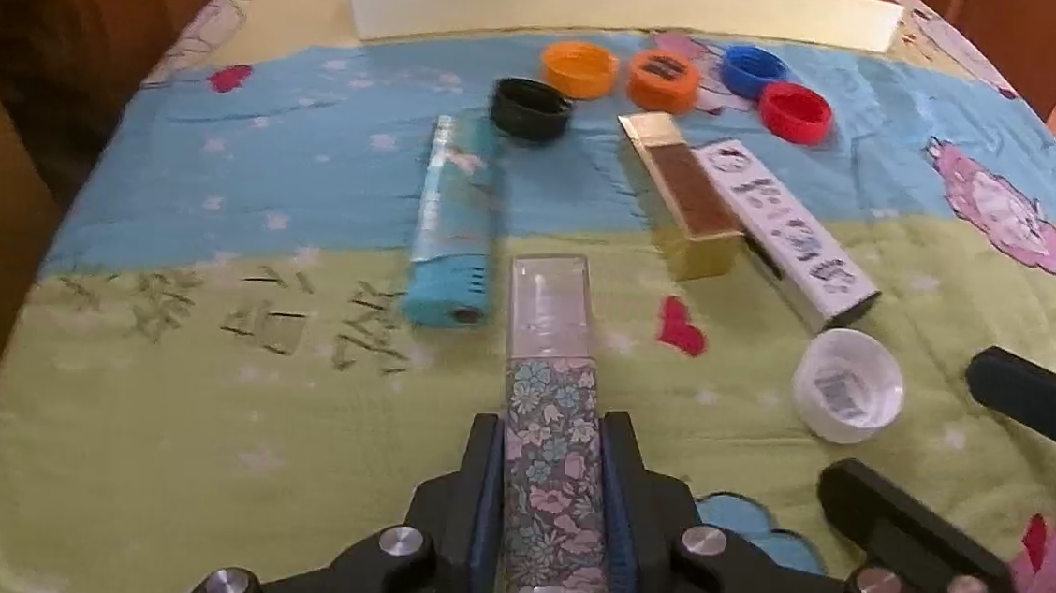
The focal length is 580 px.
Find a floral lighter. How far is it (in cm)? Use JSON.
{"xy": [550, 454], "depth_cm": 10.8}
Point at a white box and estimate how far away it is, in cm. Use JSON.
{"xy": [784, 227], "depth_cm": 16.8}
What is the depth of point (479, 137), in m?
0.19
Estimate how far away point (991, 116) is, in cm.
26.1
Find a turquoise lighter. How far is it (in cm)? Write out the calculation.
Location: (447, 227)
Edges: (417, 218), (492, 222)
Size in the image = √((492 - 417)² + (222 - 218)²) = 75 px
Actual size ≈ 2.2 cm
Distance from the camera = focal length · actual size / size in the image = 580 · 2.2 / 75 = 17.0 cm
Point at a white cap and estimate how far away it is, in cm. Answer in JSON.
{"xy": [850, 383], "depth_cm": 14.5}
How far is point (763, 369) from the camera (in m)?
0.15
